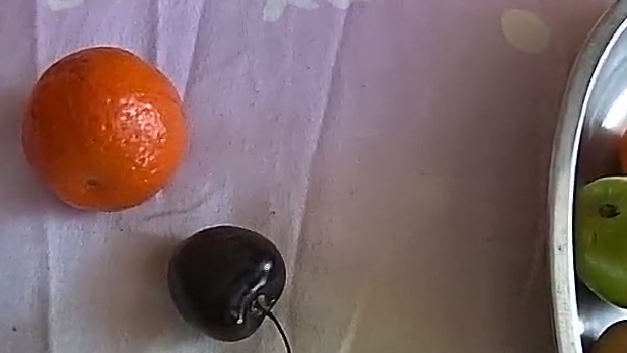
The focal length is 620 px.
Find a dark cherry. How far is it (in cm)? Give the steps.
Position in the image: (225, 281)
Opposite edges: (210, 337), (285, 280)
Span in the image = √((285 − 210)² + (337 − 280)²) = 94 px
True span ≈ 2.2 cm
Distance from the camera = focal length × true span / span in the image = 620 × 2.2 / 94 = 14.5 cm
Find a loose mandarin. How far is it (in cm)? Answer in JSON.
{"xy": [103, 129], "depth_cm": 13.0}
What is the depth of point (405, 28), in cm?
18.6
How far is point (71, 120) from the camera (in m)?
0.129
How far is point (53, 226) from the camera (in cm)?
15.3
